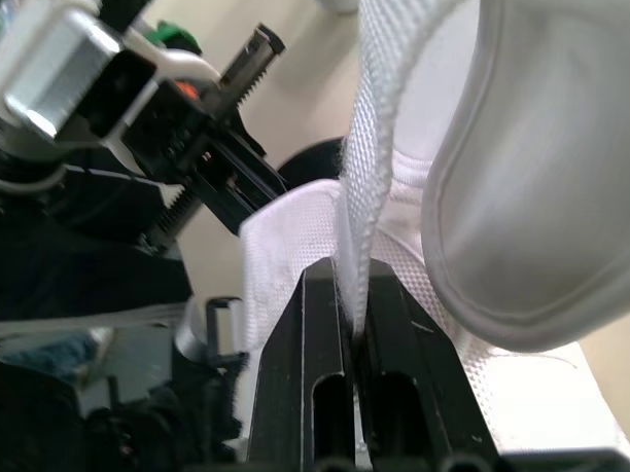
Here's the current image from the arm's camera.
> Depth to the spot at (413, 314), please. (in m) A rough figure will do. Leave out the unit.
0.07
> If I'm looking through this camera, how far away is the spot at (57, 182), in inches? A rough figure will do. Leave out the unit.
11
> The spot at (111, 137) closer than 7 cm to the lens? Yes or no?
No
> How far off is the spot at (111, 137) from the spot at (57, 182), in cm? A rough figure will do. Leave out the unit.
17
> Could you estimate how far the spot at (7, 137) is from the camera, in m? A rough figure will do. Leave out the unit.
0.22
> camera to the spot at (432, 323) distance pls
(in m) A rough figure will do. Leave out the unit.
0.07
